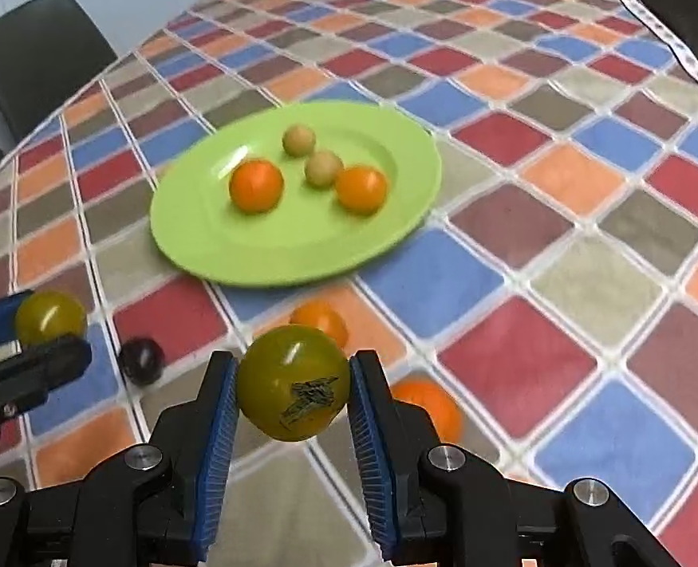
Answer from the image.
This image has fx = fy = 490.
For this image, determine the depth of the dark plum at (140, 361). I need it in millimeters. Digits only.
254
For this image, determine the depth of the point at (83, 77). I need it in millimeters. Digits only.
1023
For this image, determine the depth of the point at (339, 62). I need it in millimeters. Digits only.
532
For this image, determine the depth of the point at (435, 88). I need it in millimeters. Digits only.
457
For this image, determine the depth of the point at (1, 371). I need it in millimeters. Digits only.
119
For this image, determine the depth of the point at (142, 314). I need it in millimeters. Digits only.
302
